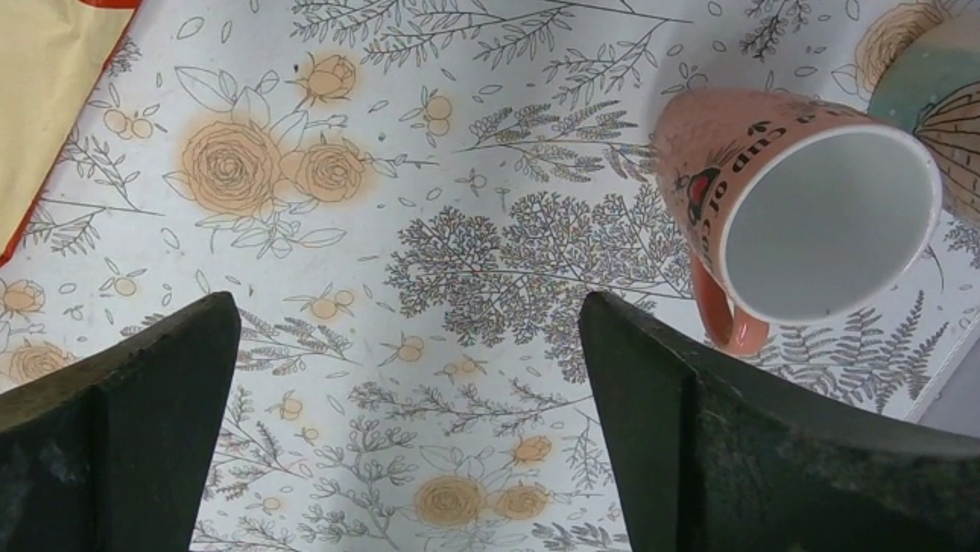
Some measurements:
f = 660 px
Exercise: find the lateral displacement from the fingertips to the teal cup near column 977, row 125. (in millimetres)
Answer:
Right by 193 millimetres
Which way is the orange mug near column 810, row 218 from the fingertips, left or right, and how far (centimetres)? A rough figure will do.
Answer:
Right by 14 centimetres
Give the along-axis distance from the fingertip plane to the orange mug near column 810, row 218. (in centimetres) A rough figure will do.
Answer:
7 centimetres
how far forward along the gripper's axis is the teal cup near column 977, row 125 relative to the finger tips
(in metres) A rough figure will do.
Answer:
0.09 metres
